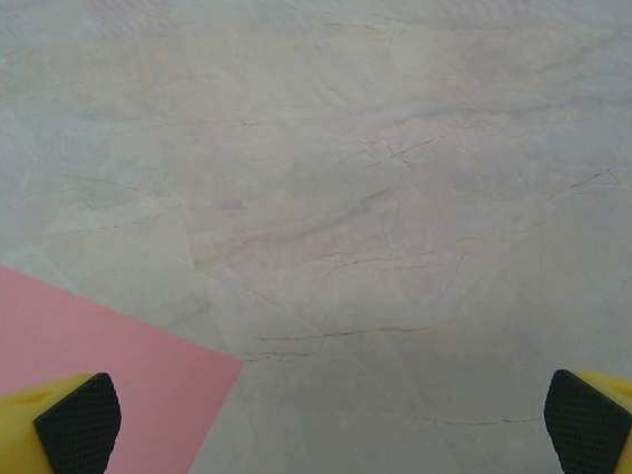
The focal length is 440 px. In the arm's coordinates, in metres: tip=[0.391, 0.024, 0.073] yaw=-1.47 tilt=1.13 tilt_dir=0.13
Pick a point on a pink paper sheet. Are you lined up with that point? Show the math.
Pink paper sheet: at (35, 333)
Where the gripper would land if lowered vertically: (347, 458)
Error right in the picture ≈ -0.126 m
Error up in the picture ≈ 0.048 m
Picture right, in the arm's axes = (cos(yaw), sin(yaw)) = (cos(-1.47), sin(-1.47)) = (0.101, -0.995)
Picture up, in the arm's axes = (-sin(yaw), cos(yaw)) = (0.995, 0.101)
Move = error right × picture right + error up × picture up = -0.126 × (0.101, -0.995) + 0.048 × (0.995, 0.101) = (0.035, 0.130) m
Goal = tip + move = (0.391, 0.024) + (0.035, 0.130) = (0.426, 0.154) m
Distance to move = √(0.035² + 0.130²) = 0.135 m
Lined up (within 0.02 m)? 0.135 ≥ 0.02, so no
